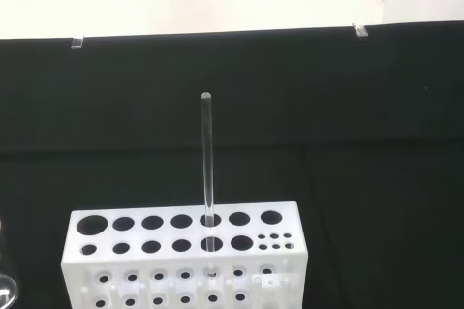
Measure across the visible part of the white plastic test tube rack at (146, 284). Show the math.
Actual size: about 22.6 cm
Opposite edges: (65, 280), (305, 268)
Size in pixels = sqrt((305 - 65)^2 + (280 - 268)^2) = 240 px
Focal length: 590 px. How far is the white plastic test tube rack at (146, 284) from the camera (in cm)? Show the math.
Depth = focal length * actual size / size in pixels = 590 * 22.6 / 240 = 55.6 cm
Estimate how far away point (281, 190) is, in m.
0.74
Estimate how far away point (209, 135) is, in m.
0.49
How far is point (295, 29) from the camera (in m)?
1.07
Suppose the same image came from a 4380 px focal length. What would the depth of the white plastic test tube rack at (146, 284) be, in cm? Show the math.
Depth = focal length * actual size / size in pixels = 4380 * 22.6 / 240 = 412.4 cm
